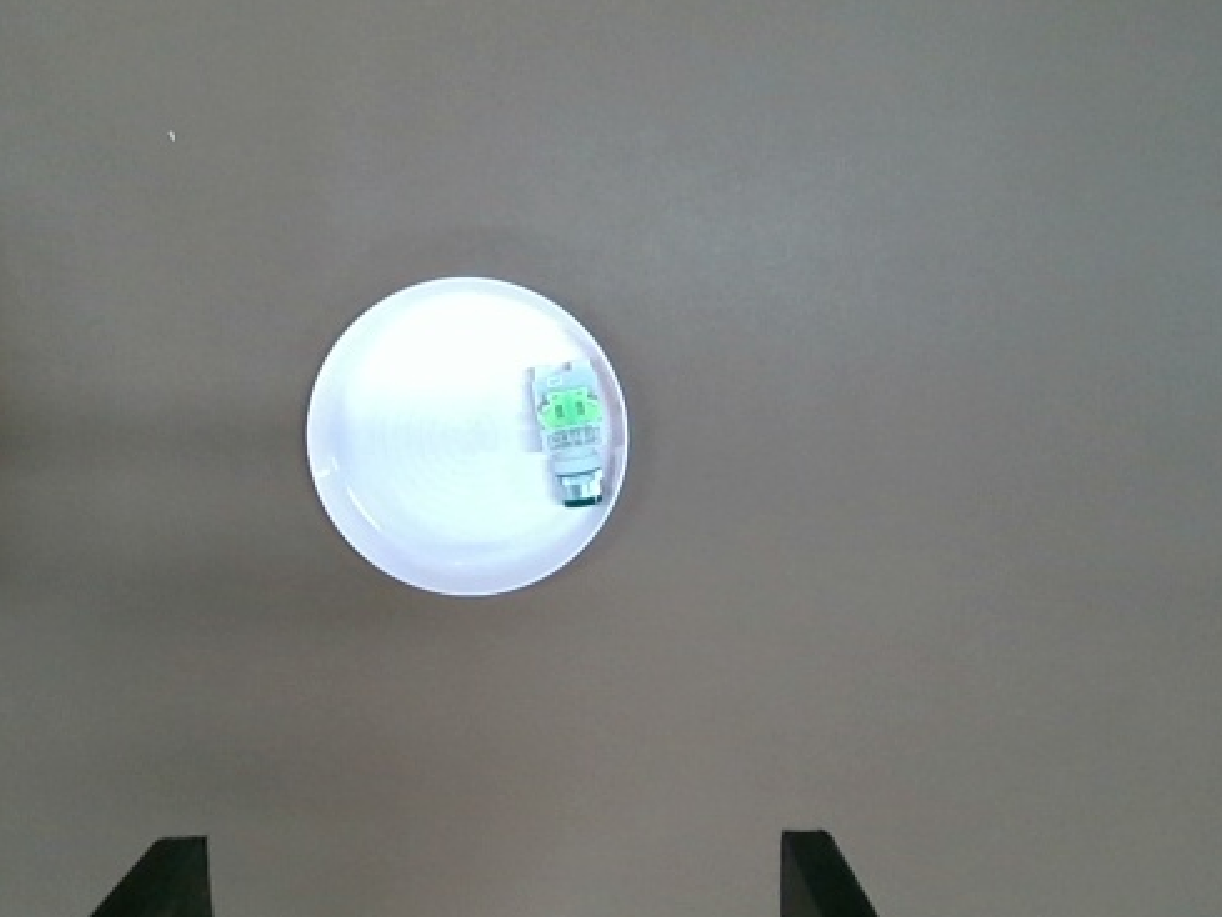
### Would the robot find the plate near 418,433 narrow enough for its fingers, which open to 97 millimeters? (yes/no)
no

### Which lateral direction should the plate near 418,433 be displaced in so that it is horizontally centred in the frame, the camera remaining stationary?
right

